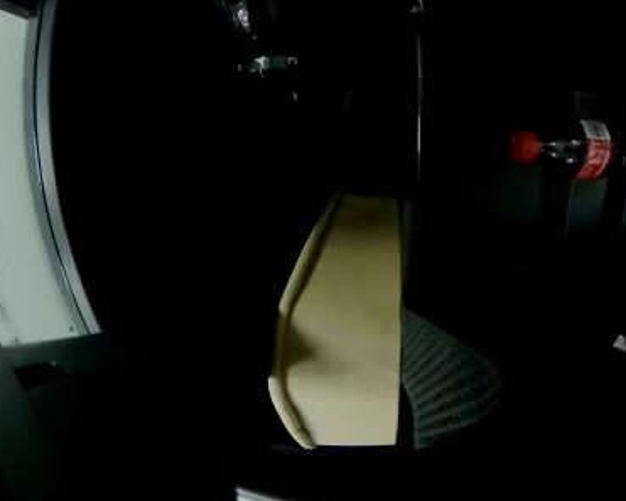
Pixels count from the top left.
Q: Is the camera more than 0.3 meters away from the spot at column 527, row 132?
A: no
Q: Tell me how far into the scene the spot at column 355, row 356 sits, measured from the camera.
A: approximately 0.096 meters
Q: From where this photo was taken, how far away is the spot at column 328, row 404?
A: approximately 0.097 meters
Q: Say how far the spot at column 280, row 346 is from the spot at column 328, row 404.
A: approximately 0.029 meters
